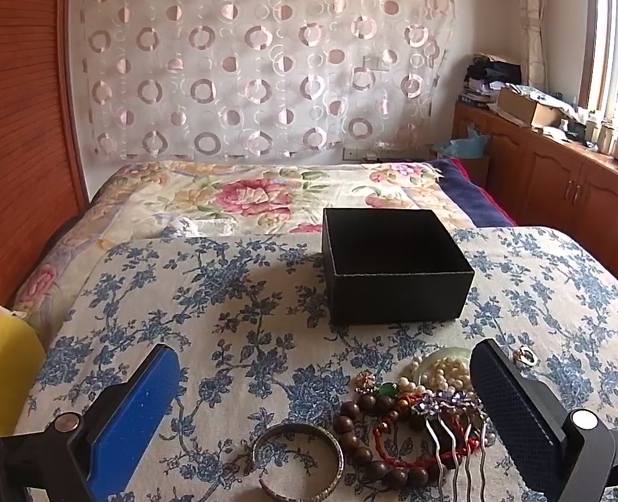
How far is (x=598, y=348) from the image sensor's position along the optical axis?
27.6 centimetres

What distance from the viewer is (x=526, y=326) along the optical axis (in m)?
0.314

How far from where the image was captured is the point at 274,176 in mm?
1373

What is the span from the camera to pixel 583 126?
1411 millimetres

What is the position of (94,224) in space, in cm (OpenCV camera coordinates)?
(-64.5, -7.6, 94.3)

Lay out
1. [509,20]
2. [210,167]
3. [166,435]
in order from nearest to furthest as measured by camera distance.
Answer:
[166,435] → [210,167] → [509,20]

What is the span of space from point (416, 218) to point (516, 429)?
0.347 meters

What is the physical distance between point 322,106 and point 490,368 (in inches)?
84.84

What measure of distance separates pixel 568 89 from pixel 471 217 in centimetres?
130.7

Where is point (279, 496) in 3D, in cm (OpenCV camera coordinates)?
(-1.9, 14.7, 18.0)

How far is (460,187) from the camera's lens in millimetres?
1346

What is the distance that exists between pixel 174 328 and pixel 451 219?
3.397ft

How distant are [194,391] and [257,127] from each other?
6.566 feet

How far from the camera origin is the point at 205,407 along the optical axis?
9.57 inches

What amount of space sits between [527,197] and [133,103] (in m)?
2.262

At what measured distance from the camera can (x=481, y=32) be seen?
1.868 metres

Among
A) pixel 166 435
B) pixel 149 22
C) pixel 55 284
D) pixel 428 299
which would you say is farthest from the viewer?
pixel 149 22

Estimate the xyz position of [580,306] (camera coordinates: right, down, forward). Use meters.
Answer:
(0.320, 0.067, 0.335)

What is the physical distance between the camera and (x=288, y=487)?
0.633 feet

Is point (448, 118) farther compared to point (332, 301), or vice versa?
point (448, 118)

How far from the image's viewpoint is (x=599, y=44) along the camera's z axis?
1.237 m

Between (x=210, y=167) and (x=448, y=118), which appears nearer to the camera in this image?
(x=210, y=167)

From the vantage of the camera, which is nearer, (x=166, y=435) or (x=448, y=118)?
(x=166, y=435)
